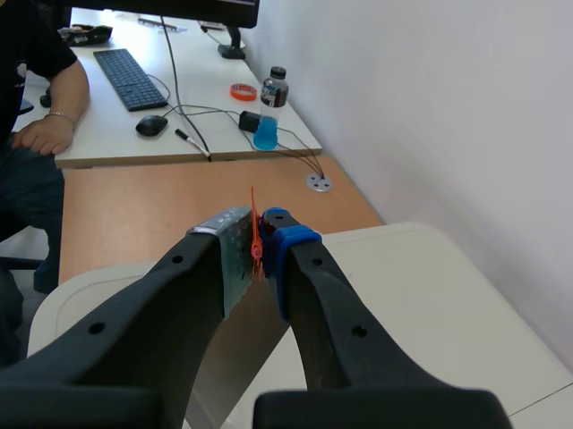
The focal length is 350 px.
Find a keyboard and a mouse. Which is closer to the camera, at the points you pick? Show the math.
Keyboard: at (130, 79), depth ≈ 105.8 cm
Mouse: at (149, 125), depth ≈ 89.7 cm
Comparison: 89.7 < 105.8
Closer to the camera: mouse
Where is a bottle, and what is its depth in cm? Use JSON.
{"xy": [269, 111], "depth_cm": 91.8}
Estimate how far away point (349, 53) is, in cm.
89.5
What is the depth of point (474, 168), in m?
0.633
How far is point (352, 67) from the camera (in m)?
0.897
